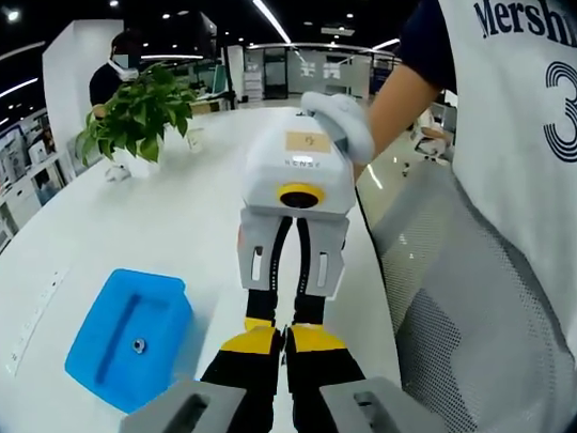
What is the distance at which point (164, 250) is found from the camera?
34.5 centimetres

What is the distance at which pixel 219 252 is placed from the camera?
345 millimetres

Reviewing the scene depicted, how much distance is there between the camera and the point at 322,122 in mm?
135

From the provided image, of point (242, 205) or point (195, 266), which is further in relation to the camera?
point (242, 205)

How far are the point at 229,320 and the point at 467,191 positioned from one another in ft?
1.117

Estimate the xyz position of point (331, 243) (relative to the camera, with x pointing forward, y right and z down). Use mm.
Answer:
(175, 34, 21)

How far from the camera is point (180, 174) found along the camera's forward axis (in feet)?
1.975

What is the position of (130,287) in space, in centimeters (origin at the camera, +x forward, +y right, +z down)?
(25.1, -22.3, 9.8)

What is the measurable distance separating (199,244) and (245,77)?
6725 millimetres

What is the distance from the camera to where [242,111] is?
149.4 centimetres

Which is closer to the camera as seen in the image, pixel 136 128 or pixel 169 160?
pixel 136 128

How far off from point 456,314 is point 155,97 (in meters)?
0.763

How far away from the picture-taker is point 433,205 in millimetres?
280

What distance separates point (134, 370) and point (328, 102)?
328mm

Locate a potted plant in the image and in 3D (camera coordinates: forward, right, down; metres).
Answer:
(139, 112), at (0.428, -0.366, -0.263)

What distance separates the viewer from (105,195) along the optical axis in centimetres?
53.1

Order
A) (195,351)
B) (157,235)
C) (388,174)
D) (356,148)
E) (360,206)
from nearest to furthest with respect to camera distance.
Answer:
(356,148) < (195,351) < (157,235) < (360,206) < (388,174)

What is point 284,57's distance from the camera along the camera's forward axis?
5.174 meters
